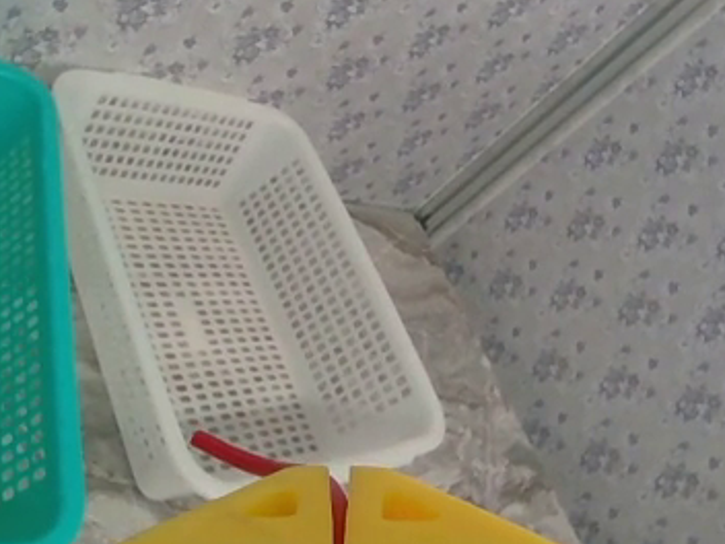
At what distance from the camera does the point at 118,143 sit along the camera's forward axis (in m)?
0.667

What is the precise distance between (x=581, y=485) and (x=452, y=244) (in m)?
0.339

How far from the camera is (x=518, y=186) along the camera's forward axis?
102.7cm

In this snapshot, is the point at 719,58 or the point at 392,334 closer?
the point at 392,334

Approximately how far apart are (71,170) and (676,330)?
2.126 feet

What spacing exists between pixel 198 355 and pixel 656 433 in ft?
1.708

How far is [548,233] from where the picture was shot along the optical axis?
3.265 ft

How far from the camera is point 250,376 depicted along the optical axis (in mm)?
684

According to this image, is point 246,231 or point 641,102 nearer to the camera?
point 246,231

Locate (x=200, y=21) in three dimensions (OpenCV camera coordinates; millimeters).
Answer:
(-132, -203, 640)

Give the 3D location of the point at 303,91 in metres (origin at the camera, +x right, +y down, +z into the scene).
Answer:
(-0.057, -0.174, 0.771)

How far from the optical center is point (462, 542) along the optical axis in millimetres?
74

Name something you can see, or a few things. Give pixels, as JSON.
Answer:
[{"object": "red cable", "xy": [239, 454]}]

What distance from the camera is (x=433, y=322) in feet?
3.046

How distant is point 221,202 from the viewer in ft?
2.564

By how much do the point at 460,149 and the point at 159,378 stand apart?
0.593 metres

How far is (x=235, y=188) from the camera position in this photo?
78.0 cm

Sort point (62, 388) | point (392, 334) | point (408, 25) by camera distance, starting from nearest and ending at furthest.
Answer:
1. point (62, 388)
2. point (392, 334)
3. point (408, 25)
